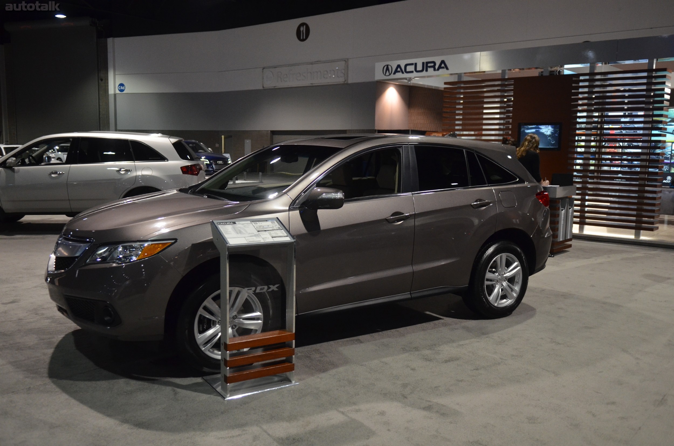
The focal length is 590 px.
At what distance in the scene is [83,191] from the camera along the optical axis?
9.09m

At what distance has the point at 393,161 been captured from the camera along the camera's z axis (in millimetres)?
4820

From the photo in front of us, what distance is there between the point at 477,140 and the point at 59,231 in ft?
24.9

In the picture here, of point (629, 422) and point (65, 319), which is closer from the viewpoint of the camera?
point (629, 422)

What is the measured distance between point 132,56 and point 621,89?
2045 centimetres

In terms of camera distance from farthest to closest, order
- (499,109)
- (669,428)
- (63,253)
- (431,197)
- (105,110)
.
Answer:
(105,110), (499,109), (431,197), (63,253), (669,428)

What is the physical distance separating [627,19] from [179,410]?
11.9 m

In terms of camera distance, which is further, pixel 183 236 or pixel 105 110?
pixel 105 110

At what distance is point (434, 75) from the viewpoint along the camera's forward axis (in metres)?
13.5

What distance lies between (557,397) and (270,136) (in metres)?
18.2

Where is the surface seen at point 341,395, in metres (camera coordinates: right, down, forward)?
(0.03, 1.10, 3.73)

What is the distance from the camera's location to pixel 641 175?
33.9 ft

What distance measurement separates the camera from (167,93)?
943 inches

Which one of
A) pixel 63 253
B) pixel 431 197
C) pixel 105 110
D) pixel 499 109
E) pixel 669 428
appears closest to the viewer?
pixel 669 428

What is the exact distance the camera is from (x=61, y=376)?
3.95 metres

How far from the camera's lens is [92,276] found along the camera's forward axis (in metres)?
3.75

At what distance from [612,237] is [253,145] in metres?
14.2

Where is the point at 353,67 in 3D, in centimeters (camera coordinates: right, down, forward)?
(52, -477, 1791)

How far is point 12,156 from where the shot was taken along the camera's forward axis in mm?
9211

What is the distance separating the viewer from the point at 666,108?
10031 mm

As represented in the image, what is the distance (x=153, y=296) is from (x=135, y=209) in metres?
0.81

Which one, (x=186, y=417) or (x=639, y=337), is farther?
(x=639, y=337)

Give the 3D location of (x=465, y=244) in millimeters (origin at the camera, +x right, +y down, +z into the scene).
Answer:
(1107, 184, 5031)
